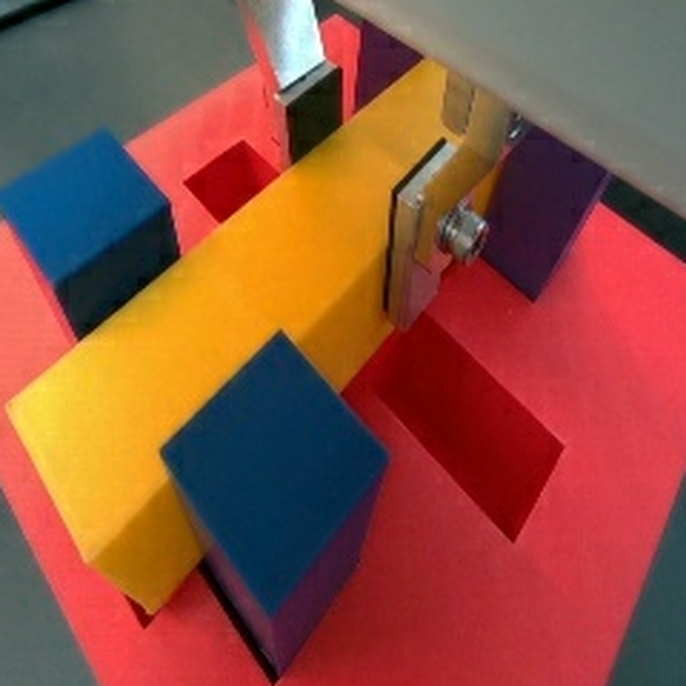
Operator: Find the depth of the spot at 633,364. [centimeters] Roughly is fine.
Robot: 17 centimetres
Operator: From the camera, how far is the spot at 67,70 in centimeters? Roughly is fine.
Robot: 31 centimetres
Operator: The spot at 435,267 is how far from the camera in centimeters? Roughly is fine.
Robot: 12 centimetres
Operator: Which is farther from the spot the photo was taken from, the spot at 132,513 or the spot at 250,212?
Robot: the spot at 250,212
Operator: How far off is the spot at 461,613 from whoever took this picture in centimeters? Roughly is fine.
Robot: 12 centimetres
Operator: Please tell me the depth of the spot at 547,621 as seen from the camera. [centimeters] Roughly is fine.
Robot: 12 centimetres
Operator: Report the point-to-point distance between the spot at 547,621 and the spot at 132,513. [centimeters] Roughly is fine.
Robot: 11 centimetres
